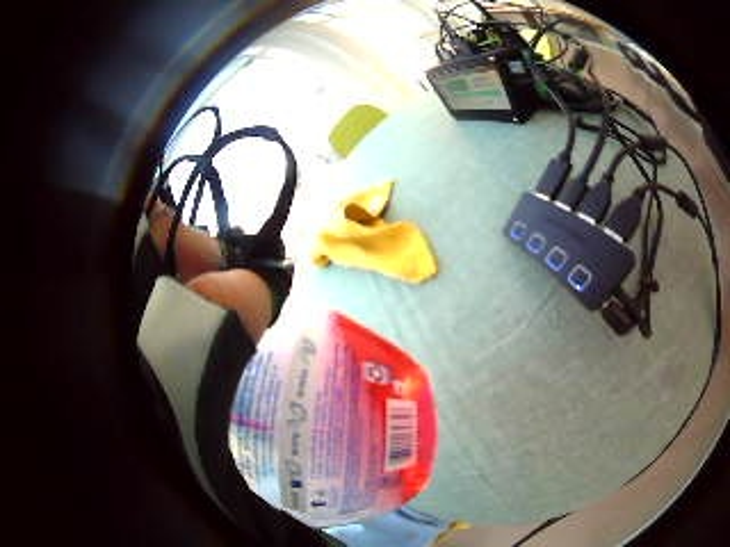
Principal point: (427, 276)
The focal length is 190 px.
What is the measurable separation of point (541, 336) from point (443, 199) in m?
0.170

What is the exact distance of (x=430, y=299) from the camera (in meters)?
0.178

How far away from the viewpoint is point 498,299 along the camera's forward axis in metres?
0.141

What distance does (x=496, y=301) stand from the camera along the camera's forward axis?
0.466ft

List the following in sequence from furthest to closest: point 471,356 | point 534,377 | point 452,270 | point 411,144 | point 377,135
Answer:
point 377,135, point 411,144, point 452,270, point 471,356, point 534,377

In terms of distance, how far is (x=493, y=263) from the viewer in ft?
0.495

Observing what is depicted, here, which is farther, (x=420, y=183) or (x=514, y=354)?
(x=420, y=183)

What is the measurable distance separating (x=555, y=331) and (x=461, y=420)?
10.7 centimetres

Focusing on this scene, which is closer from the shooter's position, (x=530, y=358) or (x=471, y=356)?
(x=530, y=358)

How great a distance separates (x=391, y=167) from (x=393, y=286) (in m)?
0.226

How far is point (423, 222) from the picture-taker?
0.690 ft

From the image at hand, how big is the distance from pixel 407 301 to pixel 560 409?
0.172 metres

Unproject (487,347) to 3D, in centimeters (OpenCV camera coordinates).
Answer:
(4.7, 5.7, 13.6)

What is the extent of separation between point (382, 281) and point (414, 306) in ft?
0.200

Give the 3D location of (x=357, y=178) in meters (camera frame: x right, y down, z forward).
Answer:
(-0.166, -0.227, 0.380)

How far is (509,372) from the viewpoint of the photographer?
12.1 cm

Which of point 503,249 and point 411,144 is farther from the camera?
point 411,144

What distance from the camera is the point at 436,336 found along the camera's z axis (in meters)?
0.164

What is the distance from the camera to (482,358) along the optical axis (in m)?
0.136

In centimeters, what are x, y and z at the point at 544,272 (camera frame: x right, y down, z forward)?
(8.8, -0.3, 12.5)

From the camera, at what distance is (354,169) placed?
0.417 meters

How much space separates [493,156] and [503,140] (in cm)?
3.1

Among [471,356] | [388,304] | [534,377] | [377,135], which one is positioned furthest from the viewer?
[377,135]
